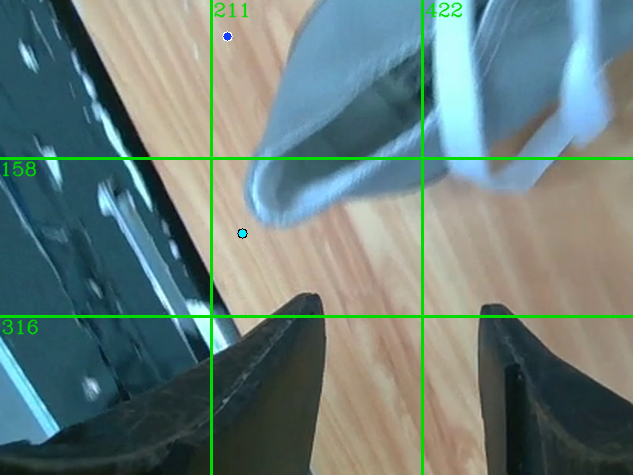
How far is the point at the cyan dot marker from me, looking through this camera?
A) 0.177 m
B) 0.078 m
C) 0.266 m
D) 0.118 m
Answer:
C
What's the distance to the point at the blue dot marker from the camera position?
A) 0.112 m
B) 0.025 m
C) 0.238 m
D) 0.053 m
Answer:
C
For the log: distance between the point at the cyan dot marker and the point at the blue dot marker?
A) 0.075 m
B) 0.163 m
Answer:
A
